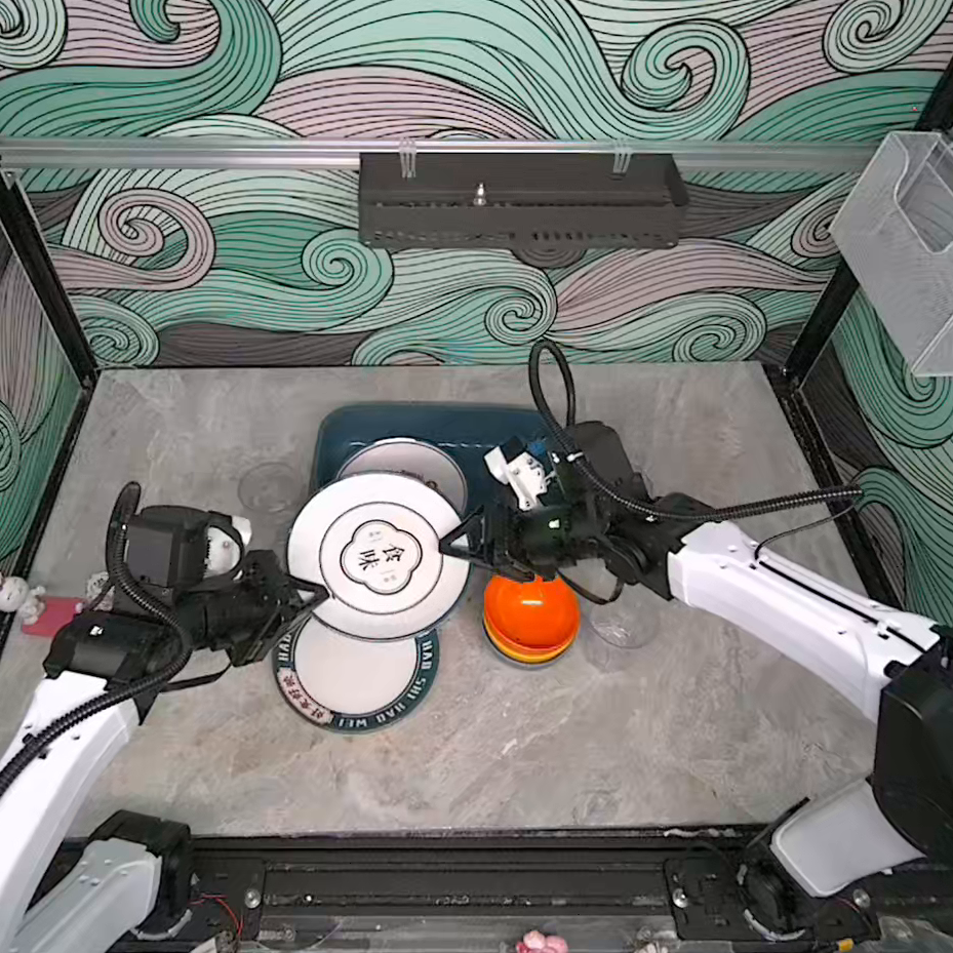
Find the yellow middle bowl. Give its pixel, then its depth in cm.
(521, 657), 86.2 cm
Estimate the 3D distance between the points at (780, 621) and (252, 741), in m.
0.594
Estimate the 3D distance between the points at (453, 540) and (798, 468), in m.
0.637
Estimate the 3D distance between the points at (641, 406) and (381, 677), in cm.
61.6
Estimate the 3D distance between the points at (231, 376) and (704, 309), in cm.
78.5
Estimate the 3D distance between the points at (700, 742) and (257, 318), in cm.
89.1
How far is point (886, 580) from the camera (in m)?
1.054
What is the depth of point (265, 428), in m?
1.174
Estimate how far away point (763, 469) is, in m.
1.126
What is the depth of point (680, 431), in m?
1.175
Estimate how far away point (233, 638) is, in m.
0.671
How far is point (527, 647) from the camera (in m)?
0.851
